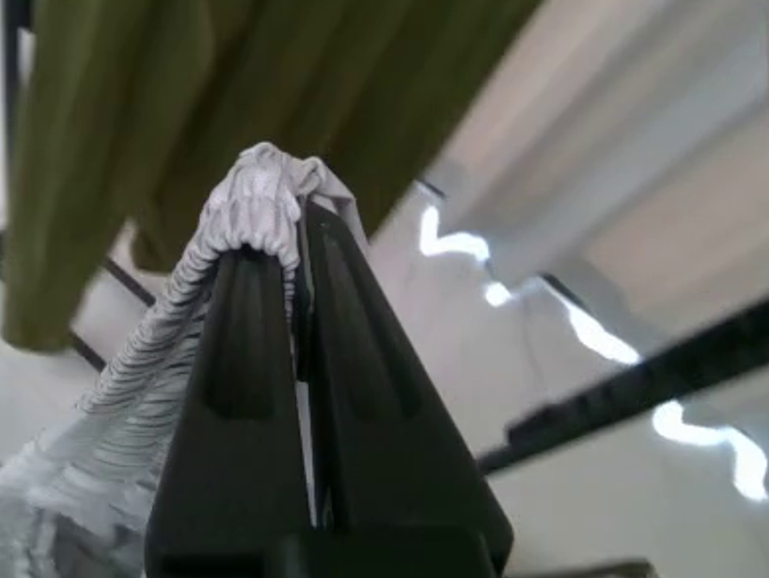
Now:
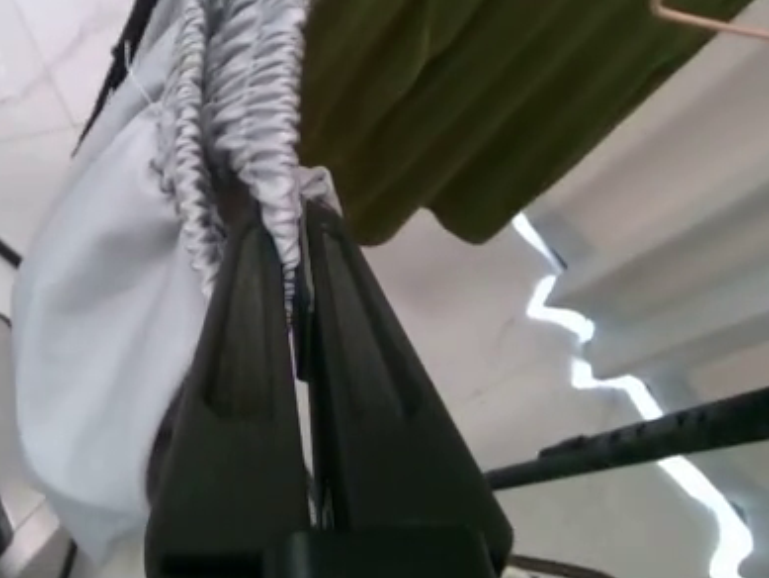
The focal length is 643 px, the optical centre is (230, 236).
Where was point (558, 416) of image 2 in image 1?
[486, 343]
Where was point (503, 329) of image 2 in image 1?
[407, 276]
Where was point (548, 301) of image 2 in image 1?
[440, 233]
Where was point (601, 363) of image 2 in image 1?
[507, 275]
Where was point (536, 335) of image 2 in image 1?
[438, 271]
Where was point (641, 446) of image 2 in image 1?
[614, 407]
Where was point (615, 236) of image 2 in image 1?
[479, 150]
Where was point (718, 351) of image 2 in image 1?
[605, 230]
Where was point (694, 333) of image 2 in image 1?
[581, 222]
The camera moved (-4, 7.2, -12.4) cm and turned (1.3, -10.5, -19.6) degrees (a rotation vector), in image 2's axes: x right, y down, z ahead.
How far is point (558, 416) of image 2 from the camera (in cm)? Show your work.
Same point in image 1: (486, 343)
Lens distortion: small
Without the rotation = (486, 343) rotated by (-1.3, 10.5, 19.6) degrees = (574, 477)
Parallax in y = 477 − 416 = 61 px
Pixels from centre = 477 − 236 = 241 px
Depth = (focal length × move down − pixels from centre × move ahead) / parallax = (643 × 7.2 − 241 × (-12.4)) / 61 = (4629.6 − (-2988.4)) / 61 = 7618 / 61 = 124.9 cm
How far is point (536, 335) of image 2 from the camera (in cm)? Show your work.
Same point in image 1: (438, 271)
Lens distortion: small
Without the rotation = (438, 271) rotated by (-1.3, 10.5, 19.6) degrees = (547, 383)
Parallax in y = 383 − 335 = 48 px
Pixels from centre = 383 − 236 = 147 px
Depth = (focal length × move down − pixels from centre × move ahead) / parallax = (643 × 7.2 − 147 × (-12.4)) / 48 = (4629.6 − (-1822.8)) / 48 = 6452.4 / 48 = 134.4 cm
